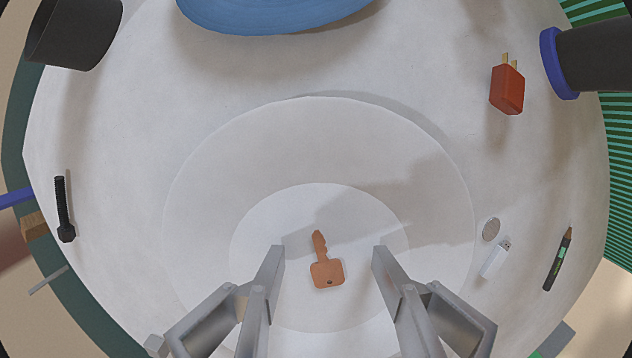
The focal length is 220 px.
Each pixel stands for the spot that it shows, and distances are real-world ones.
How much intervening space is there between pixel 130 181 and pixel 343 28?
210mm

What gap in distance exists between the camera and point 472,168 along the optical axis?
0.14 m

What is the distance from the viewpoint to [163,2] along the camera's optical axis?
0.378 ft

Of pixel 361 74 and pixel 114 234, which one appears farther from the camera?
pixel 114 234

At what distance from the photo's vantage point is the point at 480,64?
0.424 feet

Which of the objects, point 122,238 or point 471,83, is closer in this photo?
point 471,83

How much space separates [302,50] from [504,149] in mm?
183

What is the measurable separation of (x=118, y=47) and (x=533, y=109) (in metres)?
0.41

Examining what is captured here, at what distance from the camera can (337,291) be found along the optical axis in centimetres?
15.8

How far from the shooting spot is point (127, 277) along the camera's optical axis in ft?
0.54

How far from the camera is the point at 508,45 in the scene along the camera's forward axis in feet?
0.41

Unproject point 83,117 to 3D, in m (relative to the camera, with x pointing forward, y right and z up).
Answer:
(0.131, -0.244, 0.064)

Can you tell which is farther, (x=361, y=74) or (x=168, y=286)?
(x=168, y=286)

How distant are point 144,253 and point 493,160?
0.33 meters

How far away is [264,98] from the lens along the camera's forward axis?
0.14 meters

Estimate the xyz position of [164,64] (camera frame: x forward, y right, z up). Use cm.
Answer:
(12.8, -11.8, 8.9)

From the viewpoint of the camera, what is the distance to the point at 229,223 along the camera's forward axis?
14.5cm
